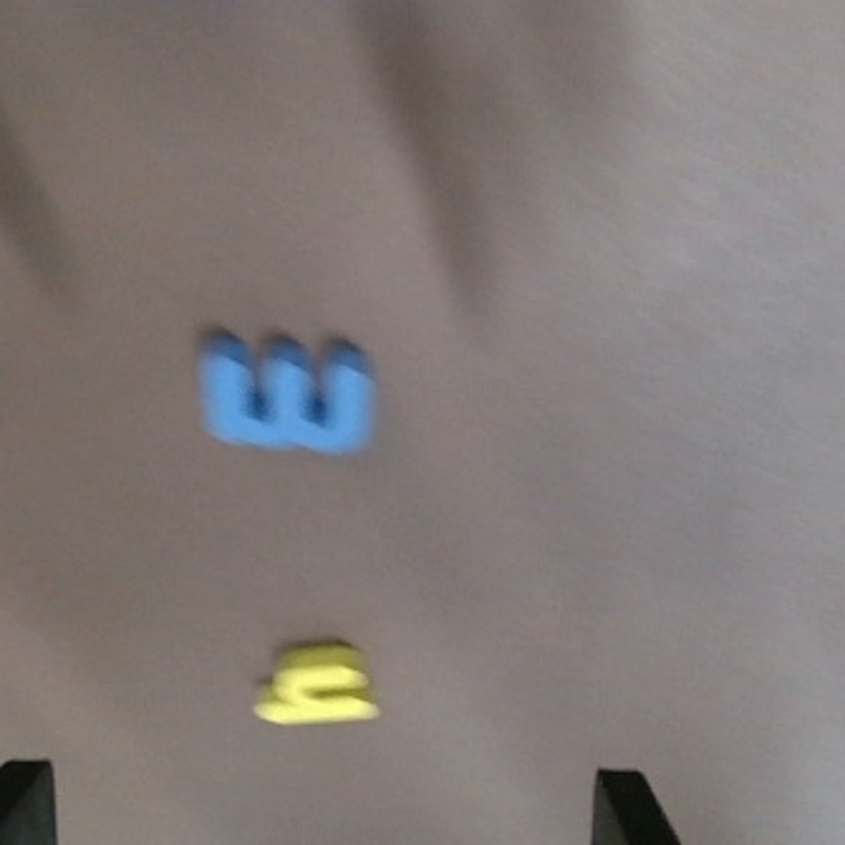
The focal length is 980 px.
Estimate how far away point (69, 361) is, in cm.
23.0
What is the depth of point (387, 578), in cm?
26.5
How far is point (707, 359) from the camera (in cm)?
21.5
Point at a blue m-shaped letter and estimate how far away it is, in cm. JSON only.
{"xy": [268, 409], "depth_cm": 23.1}
